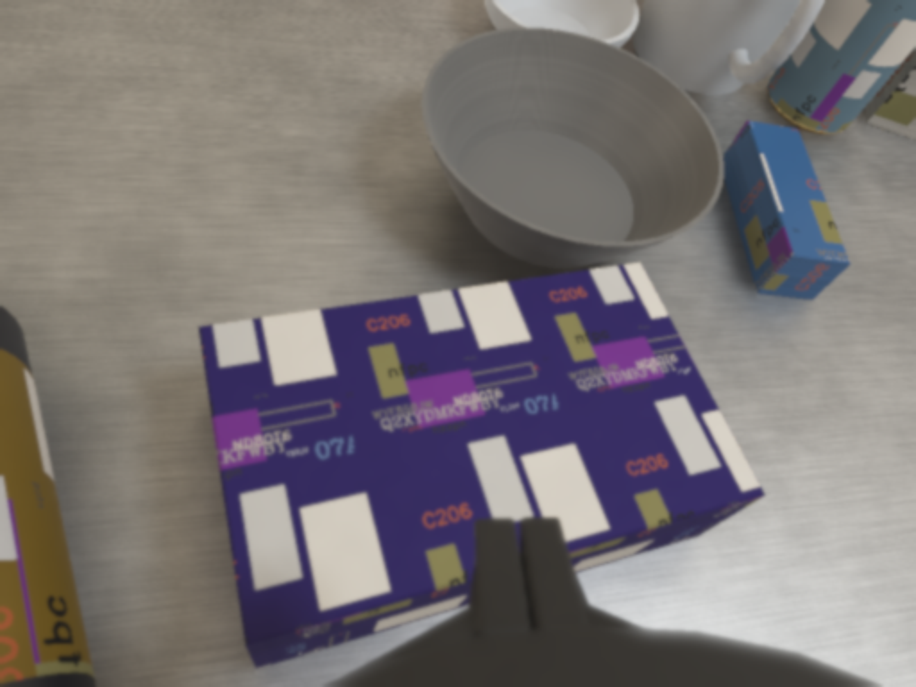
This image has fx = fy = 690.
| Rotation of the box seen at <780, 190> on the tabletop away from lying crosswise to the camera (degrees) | 90 |
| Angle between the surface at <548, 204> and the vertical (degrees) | 90 |
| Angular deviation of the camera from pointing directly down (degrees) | 34 |
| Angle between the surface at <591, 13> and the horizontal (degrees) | 46 |
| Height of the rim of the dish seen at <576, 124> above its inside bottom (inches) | 1.6 |
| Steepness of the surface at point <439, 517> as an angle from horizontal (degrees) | 0 |
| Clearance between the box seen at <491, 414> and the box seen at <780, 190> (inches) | 3.4 |
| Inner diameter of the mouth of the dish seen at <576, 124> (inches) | 5.0 |
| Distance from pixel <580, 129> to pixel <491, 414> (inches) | 7.6 |
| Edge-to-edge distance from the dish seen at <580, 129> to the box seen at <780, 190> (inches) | 1.5 |
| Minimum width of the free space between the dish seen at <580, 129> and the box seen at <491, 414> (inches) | 0.3 |
